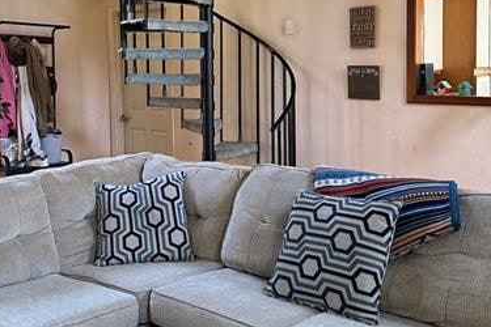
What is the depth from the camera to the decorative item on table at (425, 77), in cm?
473.0
